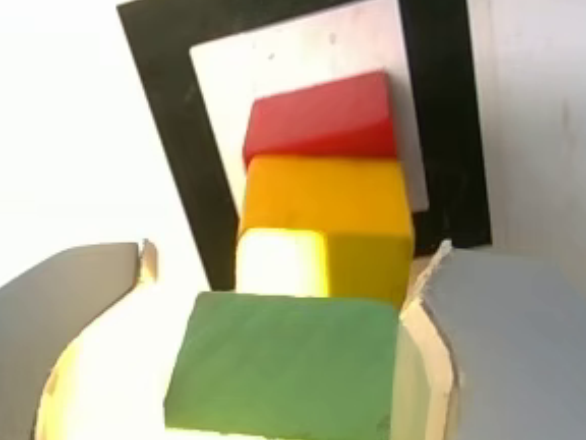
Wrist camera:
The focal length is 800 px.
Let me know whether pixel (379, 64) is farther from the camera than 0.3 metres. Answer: No
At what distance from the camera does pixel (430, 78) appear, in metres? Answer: 0.252 metres
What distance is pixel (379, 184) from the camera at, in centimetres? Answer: 20.4 centimetres
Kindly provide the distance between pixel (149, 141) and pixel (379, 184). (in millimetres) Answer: 91 millimetres
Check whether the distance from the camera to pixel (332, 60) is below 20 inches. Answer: Yes
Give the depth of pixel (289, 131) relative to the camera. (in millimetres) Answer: 227 millimetres
